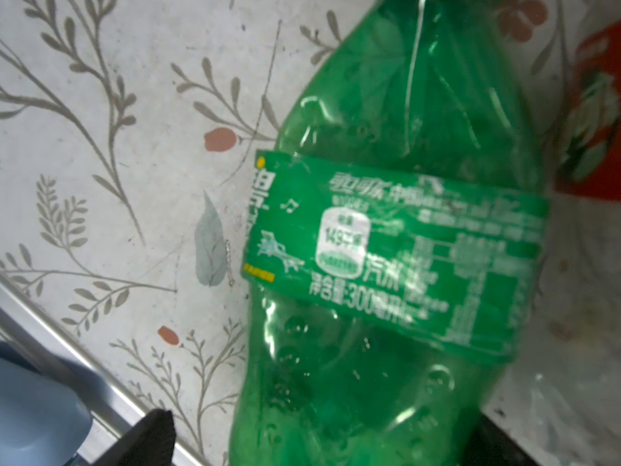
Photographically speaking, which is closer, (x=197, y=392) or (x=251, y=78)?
(x=251, y=78)

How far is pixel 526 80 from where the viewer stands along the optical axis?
0.094 meters

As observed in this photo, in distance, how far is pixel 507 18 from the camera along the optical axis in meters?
0.091

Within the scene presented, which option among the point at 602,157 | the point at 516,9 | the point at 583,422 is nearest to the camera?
the point at 602,157

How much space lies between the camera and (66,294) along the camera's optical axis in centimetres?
12.5

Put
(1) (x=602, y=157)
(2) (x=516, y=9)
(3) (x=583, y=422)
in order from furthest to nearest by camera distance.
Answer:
(3) (x=583, y=422), (2) (x=516, y=9), (1) (x=602, y=157)

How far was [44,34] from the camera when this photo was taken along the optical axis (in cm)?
10.6

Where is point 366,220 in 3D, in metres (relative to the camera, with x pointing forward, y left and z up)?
(0.069, -0.012, 0.002)

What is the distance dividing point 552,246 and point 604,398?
2.22 inches

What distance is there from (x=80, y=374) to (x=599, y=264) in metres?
0.192

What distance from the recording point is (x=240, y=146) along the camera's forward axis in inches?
4.20

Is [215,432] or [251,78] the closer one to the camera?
[251,78]

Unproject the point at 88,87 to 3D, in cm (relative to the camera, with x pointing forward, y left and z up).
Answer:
(10.8, 7.1, 4.4)

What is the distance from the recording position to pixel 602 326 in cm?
10.5

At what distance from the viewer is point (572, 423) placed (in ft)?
0.372

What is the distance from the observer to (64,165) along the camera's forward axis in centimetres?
11.5

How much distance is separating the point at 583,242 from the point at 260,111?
0.108 metres

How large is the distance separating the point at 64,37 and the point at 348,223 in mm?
108

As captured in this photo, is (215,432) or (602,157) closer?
(602,157)

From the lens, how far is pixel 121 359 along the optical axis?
0.129 meters

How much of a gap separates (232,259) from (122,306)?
0.047 metres

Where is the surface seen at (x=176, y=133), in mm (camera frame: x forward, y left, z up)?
(108, 43, 30)

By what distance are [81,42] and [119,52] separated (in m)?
0.013
